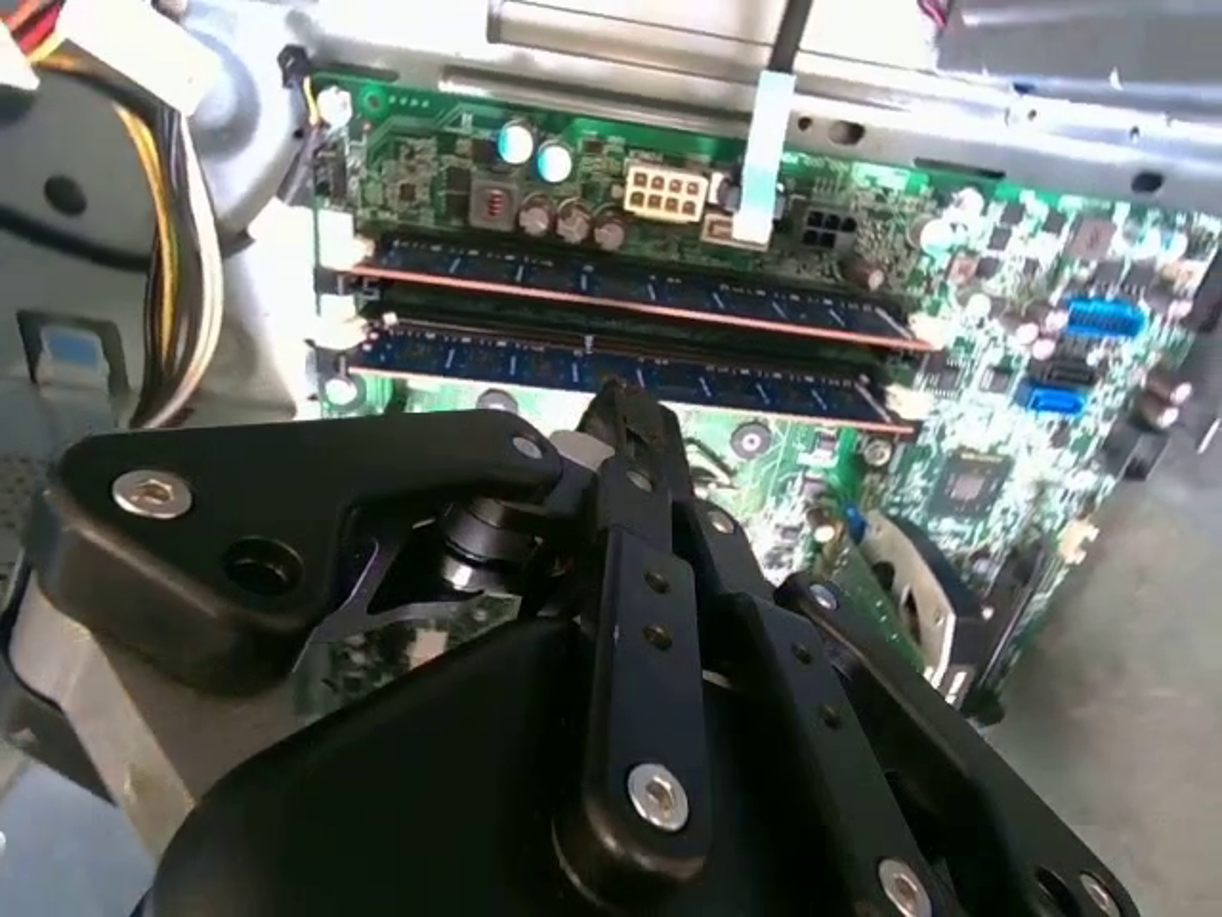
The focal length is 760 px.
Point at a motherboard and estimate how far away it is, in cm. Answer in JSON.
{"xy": [863, 333], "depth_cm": 17.8}
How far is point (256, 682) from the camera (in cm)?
6.7
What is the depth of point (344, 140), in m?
0.180
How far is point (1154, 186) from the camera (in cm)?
20.4
